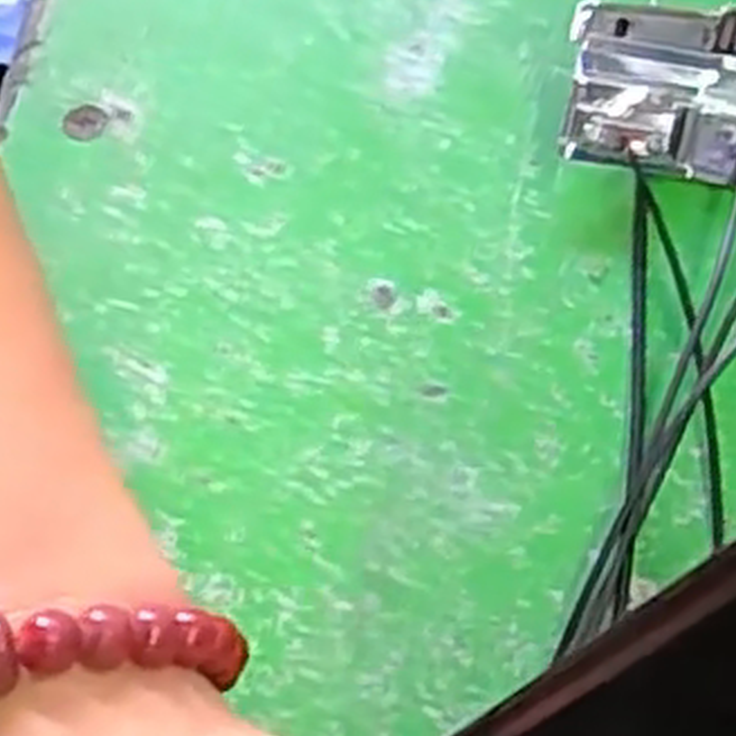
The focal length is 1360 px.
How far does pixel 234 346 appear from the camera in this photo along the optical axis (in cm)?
27.7

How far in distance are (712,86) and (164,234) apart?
12.1 cm

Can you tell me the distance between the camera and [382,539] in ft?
0.842

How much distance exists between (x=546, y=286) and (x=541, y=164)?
29mm

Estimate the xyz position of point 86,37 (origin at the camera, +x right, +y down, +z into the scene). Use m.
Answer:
(-0.063, -0.075, 0.310)

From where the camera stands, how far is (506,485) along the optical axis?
26.1 cm

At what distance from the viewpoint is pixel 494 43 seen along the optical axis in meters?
0.306

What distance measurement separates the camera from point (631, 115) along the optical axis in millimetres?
278

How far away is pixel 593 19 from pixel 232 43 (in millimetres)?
82

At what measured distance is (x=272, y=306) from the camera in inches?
11.02

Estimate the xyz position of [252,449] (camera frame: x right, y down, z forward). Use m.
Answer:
(-0.022, 0.016, 0.266)

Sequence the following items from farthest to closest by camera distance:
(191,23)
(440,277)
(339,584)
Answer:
1. (191,23)
2. (440,277)
3. (339,584)

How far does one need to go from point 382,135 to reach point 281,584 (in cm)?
10.1

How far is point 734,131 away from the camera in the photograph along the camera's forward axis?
0.281 m

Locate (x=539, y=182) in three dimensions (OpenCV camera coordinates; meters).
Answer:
(0.037, -0.040, 0.288)

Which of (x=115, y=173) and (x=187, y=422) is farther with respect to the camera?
(x=115, y=173)

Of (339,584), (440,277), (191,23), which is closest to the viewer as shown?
(339,584)

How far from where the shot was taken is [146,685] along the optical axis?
0.610ft

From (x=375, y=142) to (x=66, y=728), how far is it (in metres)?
0.157

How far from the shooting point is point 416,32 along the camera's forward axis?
0.306 m

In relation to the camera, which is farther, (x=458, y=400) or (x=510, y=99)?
(x=510, y=99)

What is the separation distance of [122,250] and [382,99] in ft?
0.215
